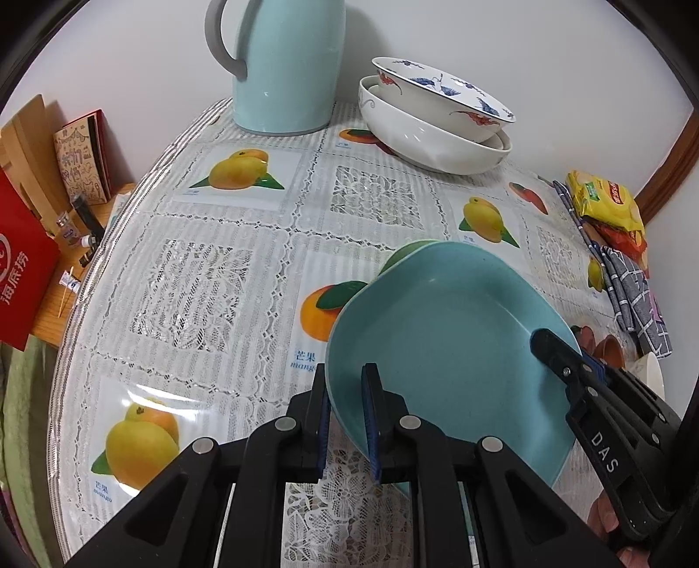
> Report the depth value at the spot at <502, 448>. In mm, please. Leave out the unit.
60
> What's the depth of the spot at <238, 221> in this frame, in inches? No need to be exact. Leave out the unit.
7
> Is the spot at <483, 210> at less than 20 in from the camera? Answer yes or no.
Yes.
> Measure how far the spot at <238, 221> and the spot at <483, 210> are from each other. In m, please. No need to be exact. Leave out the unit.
0.24
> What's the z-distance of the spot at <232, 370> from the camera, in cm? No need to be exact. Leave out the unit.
14
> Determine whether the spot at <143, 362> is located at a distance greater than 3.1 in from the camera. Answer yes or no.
Yes.
